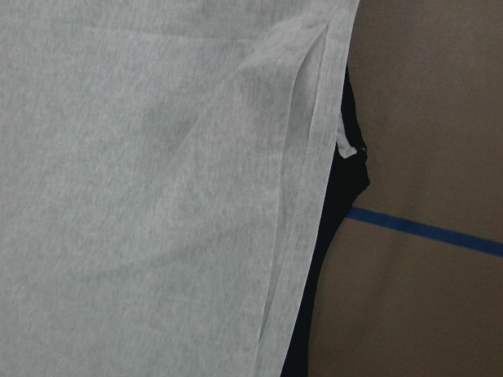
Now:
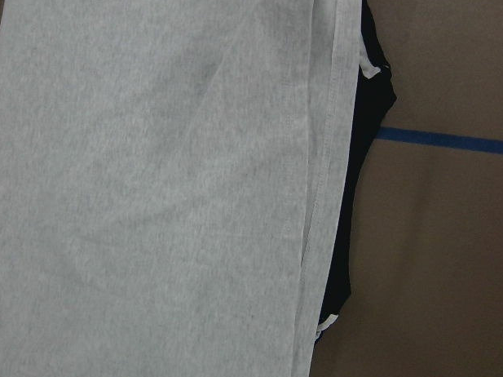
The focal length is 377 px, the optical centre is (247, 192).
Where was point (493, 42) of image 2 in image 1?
[469, 136]
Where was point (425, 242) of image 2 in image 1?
[385, 330]
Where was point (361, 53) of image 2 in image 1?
[339, 130]
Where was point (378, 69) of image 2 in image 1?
[354, 150]
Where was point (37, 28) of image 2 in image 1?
[2, 55]
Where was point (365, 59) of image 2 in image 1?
[342, 137]
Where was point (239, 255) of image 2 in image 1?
[195, 324]
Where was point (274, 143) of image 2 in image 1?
[243, 210]
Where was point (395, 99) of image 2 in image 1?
[369, 181]
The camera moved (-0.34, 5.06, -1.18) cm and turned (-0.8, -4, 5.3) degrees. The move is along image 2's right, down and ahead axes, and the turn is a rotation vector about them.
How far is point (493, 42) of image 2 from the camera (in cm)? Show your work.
Match in image 1: (469, 136)
Lens distortion: small
With the camera's turn undone = (469, 136) rotated by (0.8, 4, -5.3) degrees = (500, 105)
Parallax in y = 105 − 42 = 63 px
Pixels from centre = 105 − 192 = -87 px
Depth = (focal length × move down − pixels from centre × move ahead) / parallax = (377 × 5.06 − (-87) × (-1.18)) / 63 = (1907.62 − 102.66) / 63 = 1804.96 / 63 = 28.7 cm
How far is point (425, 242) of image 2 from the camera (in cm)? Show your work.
Match in image 1: (385, 330)
Lens distortion: small
With the camera's turn undone = (385, 330) rotated by (0.8, 4, -5.3) degrees = (427, 313)
Parallax in y = 313 − 242 = 71 px
Pixels from centre = 313 − 192 = 121 px
Depth = (focal length × move down − pixels from centre × move ahead) / parallax = (377 × 5.06 − 121 × (-1.18)) / 71 = (1907.62 − (-142.78)) / 71 = 2050.4 / 71 = 28.9 cm
